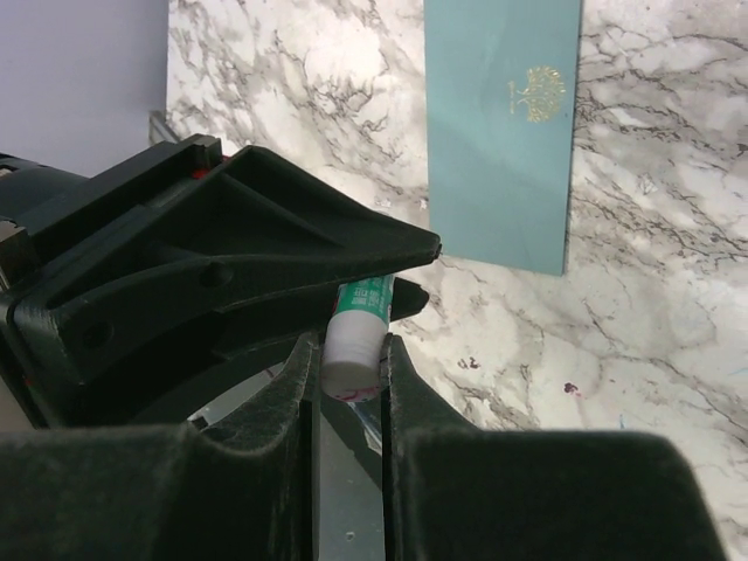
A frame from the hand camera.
How much distance separates the camera from the gold emblem? Answer in cm. Answer in a sentence.
Looking through the camera, the gold emblem is about 27.2 cm away.
camera to the glue stick distance pls
Answer in cm. Answer in a sentence.
The glue stick has a depth from the camera of 14.2 cm.
Let's figure out how wide the glue stick is. Answer in cm. Answer in a sentence.
The true width of the glue stick is 1.7 cm.
